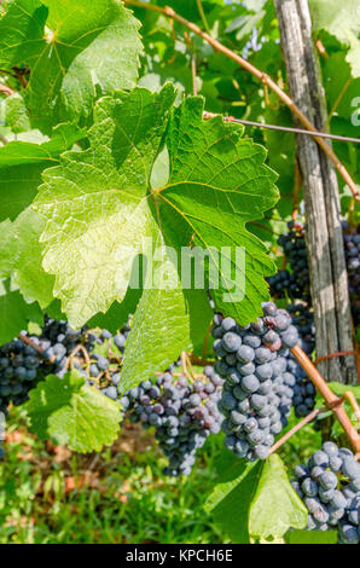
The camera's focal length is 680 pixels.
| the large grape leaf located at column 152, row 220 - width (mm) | 150 |
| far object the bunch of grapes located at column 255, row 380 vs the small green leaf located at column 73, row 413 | small green leaf |
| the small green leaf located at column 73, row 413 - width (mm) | 83 |
